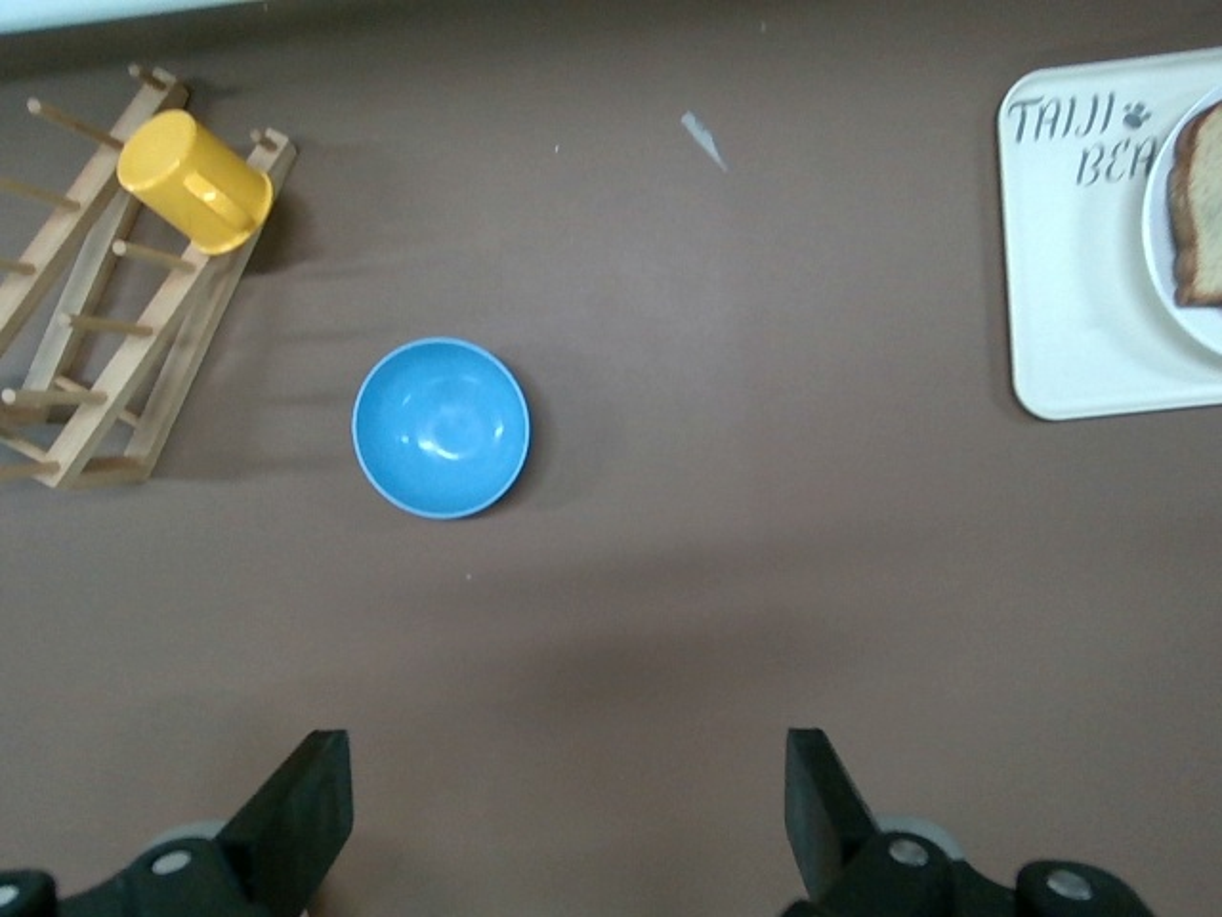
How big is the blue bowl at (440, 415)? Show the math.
Actual size ≈ 13.6 cm
Opposite edges: (377, 365), (504, 492)
Size in pixels = √((504 − 377)² + (492 − 365)²) = 180 px
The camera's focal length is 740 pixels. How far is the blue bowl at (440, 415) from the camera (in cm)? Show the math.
Distance = focal length × actual size ÷ size in pixels = 740 × 13.6 ÷ 180 = 55.9 cm
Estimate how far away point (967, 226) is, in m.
0.574
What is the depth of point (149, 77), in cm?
57.0
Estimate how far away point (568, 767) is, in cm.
62.1
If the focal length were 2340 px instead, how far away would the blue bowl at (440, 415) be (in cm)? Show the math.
Distance = focal length × actual size ÷ size in pixels = 2340 × 13.6 ÷ 180 = 176.8 cm
